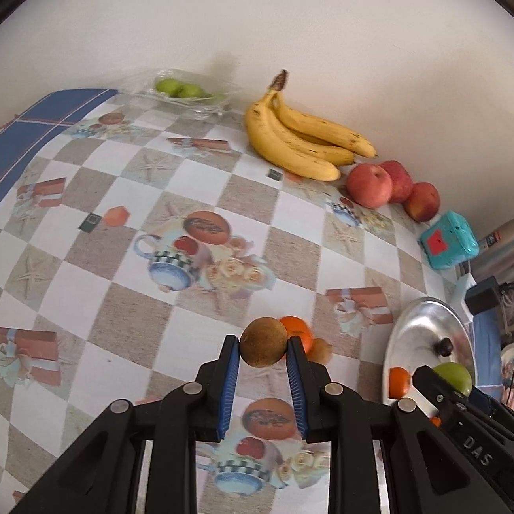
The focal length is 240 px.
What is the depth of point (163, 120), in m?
0.313
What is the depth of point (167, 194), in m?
0.252
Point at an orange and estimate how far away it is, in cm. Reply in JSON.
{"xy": [399, 375], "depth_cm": 21.0}
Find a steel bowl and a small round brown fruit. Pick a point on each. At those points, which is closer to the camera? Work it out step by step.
Steel bowl: at (428, 320), depth ≈ 28.1 cm
Small round brown fruit: at (263, 341), depth ≈ 10.8 cm
Compare the depths: 10.8 < 28.1
Closer to the camera: small round brown fruit
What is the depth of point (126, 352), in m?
0.177
